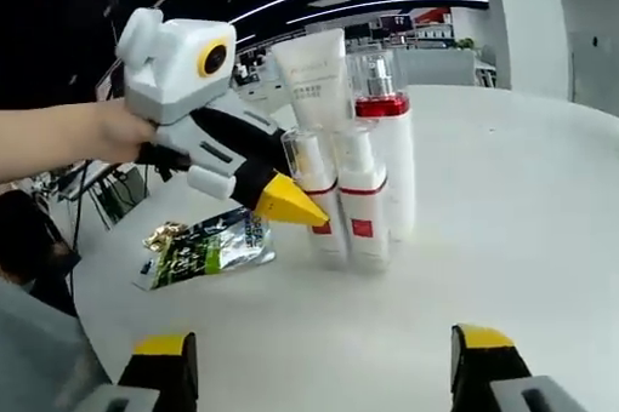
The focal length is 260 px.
If a level laser beam moves downward across the image from its top, which of the bottle near [382, 106] or the white Revitalift tube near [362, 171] does it cross first?
The bottle
If this image were a map with north pointing down, which of the white Revitalift tube or the bottle near [382, 106] would lie further north?
The white Revitalift tube
